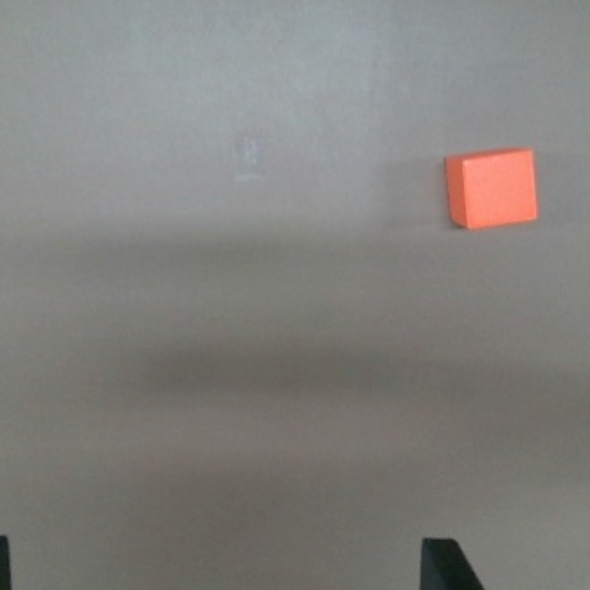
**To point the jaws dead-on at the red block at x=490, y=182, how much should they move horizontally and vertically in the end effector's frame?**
right 16.7 cm, up 10.8 cm

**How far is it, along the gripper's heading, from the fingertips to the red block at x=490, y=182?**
32.5 cm

